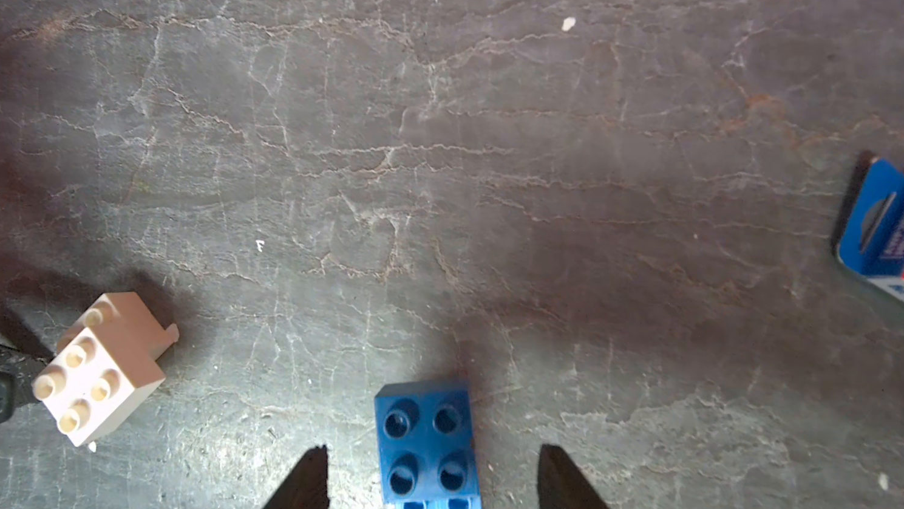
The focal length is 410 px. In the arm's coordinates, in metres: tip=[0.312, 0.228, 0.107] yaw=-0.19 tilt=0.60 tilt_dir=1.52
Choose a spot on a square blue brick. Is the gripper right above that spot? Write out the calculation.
Square blue brick: at (420, 410)
Spot straight below the gripper: (441, 428)
Error right in the picture ≈ -0.007 m
Error up in the picture ≈ 0.005 m
Picture right, in the arm's axes = (cos(yaw), sin(yaw)) = (cos(-0.19), sin(-0.19)) = (0.982, -0.189)
Picture up, in the arm's axes = (-sin(yaw), cos(yaw)) = (0.189, 0.982)
Move = error right * picture right + error up * picture up = -0.007 * (0.982, -0.189) + 0.005 * (0.189, 0.982) = (-0.006, 0.006) m
Target = tip + move = (0.312, 0.228) + (-0.006, 0.006) = (0.306, 0.234) m
Length of the move = sqrt((-0.006)^2 + 0.006^2) = 0.008 m
Lined up (within 0.02 m)? 0.008 < 0.02, so yes
